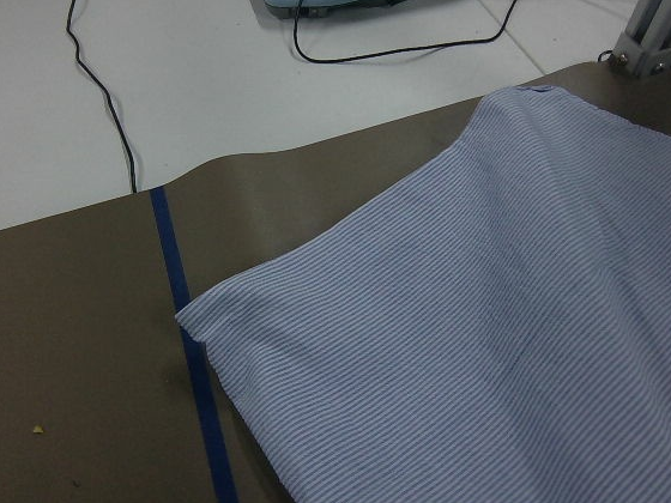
Question: distance camera point (496, 236)
Measure in cm. No need to be exact.
Answer: 36 cm

Question: Relative to the camera, is point (372, 20) farther off than point (451, 158)?
Answer: Yes

Question: How far is point (372, 20) away from point (72, 328), in cm? No need to be exact.
Answer: 50 cm

Question: the depth at point (425, 207), in cm? No need to be exact.
Answer: 37 cm

Question: Distance of point (73, 332) from camera < 50 cm?
Answer: Yes

